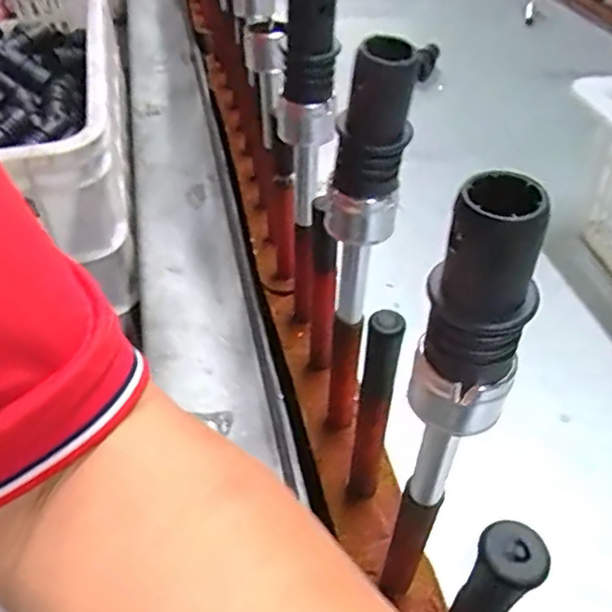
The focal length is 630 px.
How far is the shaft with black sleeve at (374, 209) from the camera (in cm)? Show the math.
Edges: (404, 39), (327, 427)
True size ≈ 20.1 cm
Apparent size = √((404 - 327)² + (427 - 39)²) = 396 px
Distance from the camera = focal length × true size / apparent size = 630 × 20.1 / 396 = 32.0 cm
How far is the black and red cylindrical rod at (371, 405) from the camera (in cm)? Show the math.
Edges: (388, 309), (363, 500)
True size ≈ 10.0 cm
Apparent size = √((388 - 363)² + (500 - 309)²) = 193 px
Distance from the camera = focal length × true size / apparent size = 630 × 10.0 / 193 = 32.6 cm
